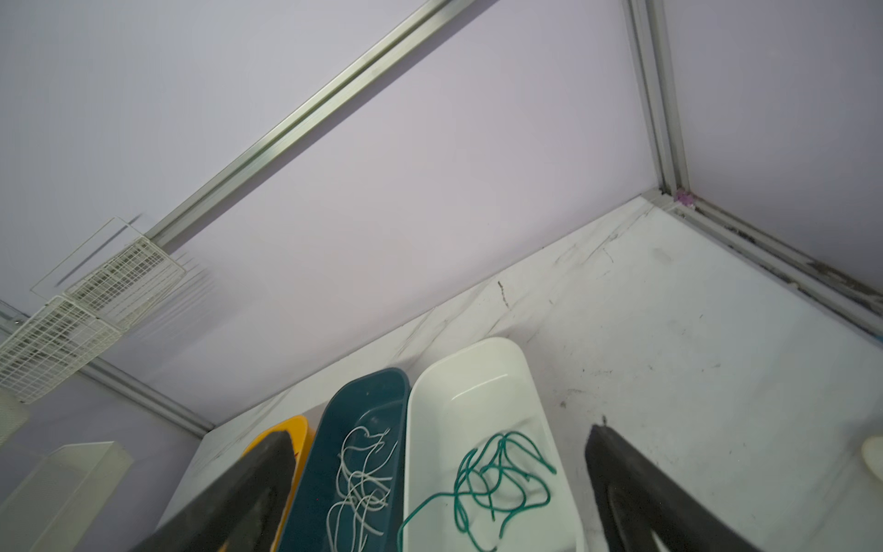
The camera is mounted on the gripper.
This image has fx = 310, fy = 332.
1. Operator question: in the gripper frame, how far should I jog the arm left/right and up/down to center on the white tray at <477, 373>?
right by 0.061 m, down by 0.228 m
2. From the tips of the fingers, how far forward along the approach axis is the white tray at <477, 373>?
0.259 m
